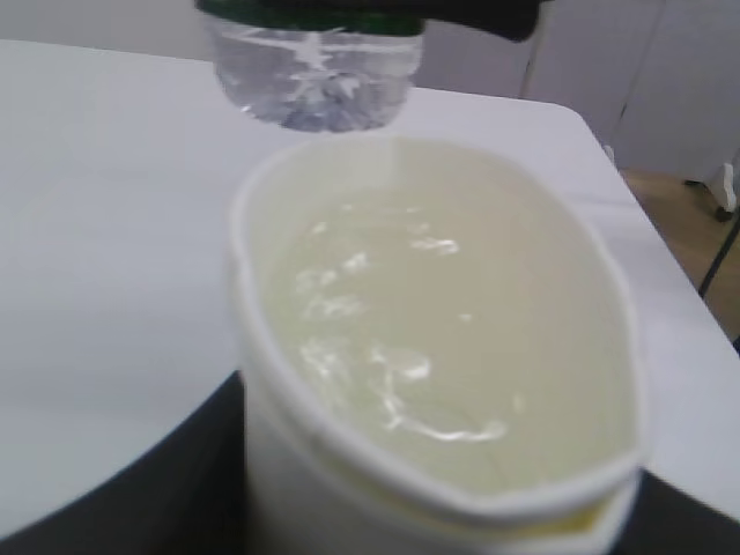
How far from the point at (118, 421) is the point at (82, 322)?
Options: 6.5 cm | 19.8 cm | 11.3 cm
6.5 cm
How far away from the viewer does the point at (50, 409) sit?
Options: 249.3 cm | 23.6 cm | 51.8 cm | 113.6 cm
23.6 cm
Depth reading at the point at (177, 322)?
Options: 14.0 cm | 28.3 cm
28.3 cm
